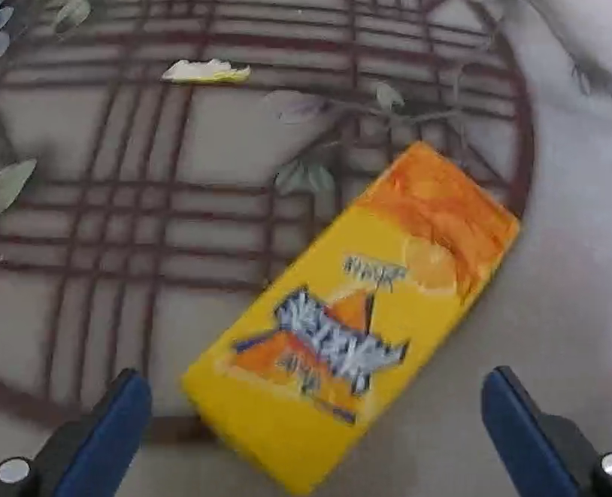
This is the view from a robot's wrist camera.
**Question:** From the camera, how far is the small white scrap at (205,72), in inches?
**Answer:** About 9.4 in.

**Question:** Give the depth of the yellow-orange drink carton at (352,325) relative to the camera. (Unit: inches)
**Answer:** 6.1 in or so.

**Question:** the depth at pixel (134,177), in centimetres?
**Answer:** About 20.9 cm.

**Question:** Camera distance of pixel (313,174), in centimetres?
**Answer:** Approximately 21.8 cm.

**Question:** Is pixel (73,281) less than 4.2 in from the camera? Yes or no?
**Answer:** No.

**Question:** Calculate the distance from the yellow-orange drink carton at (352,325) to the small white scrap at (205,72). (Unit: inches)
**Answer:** Looks like 6.5 in.

